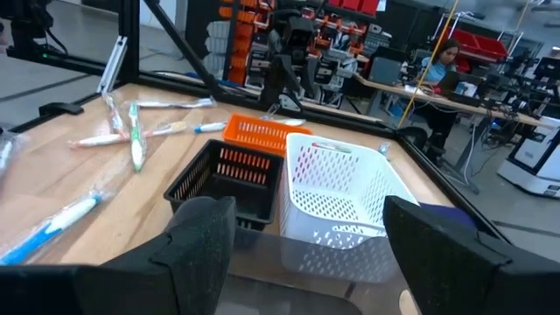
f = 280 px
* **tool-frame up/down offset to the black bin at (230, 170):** down: 108 millimetres
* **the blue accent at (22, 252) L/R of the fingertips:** left
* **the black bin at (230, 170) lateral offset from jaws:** left: 87 millimetres
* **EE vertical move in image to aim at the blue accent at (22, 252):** down
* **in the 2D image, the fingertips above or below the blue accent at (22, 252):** above
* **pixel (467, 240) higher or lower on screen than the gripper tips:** lower
